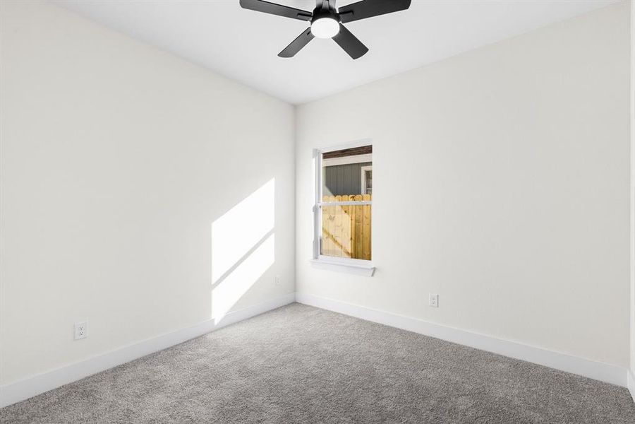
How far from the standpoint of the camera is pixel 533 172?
249 cm

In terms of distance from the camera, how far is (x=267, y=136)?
12.5 feet

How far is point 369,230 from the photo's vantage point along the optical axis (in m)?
3.61

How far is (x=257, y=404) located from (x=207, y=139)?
2395mm

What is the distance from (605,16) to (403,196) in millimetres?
1980

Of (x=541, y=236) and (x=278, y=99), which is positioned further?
(x=278, y=99)

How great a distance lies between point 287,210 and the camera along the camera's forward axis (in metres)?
4.11

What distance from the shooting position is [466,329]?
9.27 feet

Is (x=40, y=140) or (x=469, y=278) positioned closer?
(x=40, y=140)

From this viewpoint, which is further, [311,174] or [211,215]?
[311,174]

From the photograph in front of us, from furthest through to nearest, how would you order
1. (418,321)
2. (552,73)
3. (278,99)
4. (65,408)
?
1. (278,99)
2. (418,321)
3. (552,73)
4. (65,408)

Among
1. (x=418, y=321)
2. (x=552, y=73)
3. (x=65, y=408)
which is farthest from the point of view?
(x=418, y=321)

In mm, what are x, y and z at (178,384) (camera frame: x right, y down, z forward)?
(-978, 1211, 2170)

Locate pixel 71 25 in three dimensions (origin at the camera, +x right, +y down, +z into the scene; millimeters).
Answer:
(-1782, -1347, 2240)

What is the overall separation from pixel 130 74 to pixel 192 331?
7.72 ft

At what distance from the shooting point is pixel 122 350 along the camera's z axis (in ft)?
8.13

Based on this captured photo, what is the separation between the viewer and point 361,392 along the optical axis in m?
2.09

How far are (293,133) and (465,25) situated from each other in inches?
92.5

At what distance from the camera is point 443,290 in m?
2.96

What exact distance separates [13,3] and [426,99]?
10.6 feet

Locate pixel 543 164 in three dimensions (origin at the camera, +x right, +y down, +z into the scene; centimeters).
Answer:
(179, -38, 245)

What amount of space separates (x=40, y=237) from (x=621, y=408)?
390 cm

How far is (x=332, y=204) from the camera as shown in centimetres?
396
